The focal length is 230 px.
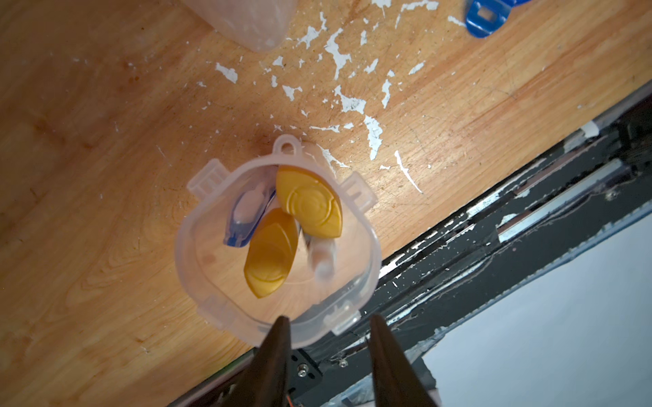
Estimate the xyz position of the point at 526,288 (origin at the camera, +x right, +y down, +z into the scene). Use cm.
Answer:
(23.8, 10.4, 27.6)

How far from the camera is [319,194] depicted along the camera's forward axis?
10.4cm

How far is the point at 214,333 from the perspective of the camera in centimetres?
26.9

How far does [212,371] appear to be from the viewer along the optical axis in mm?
284

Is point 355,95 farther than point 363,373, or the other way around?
point 363,373

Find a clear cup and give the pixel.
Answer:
(211, 278)

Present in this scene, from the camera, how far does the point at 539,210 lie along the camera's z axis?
9.87 inches

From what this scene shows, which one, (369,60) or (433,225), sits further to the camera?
(433,225)

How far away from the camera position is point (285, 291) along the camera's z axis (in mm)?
259

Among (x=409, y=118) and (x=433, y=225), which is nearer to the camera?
(x=409, y=118)

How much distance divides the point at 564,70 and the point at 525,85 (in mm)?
38

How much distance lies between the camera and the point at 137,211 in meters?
0.225

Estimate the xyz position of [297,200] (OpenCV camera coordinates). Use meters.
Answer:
(-0.015, 0.002, 0.105)

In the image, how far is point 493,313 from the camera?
0.284m

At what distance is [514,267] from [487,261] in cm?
3.8

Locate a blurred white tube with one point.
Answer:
(321, 257)

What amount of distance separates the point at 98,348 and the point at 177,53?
32.1cm

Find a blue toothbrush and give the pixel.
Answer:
[243,218]

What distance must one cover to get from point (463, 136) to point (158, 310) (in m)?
0.368

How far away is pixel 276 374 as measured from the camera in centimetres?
7.7
